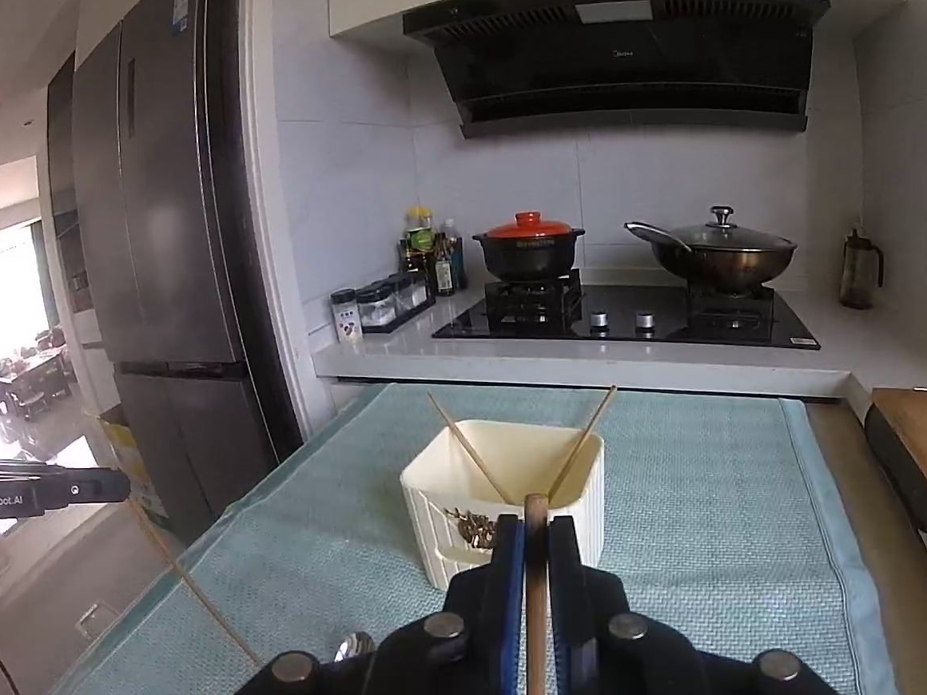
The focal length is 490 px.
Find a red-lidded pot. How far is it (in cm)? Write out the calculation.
Position in the image: (533, 247)
Edges: (482, 246), (574, 246)
Size in pixels = 574 - 482 = 92 px
Real size ≈ 20.2 cm
Distance = focal length * real size / size in pixels = 490 * 20.2 / 92 = 107.6 cm
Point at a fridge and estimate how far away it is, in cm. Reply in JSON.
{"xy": [156, 250], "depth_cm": 92.5}
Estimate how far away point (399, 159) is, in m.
1.222
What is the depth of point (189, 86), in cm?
70.6
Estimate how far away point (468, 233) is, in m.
1.359
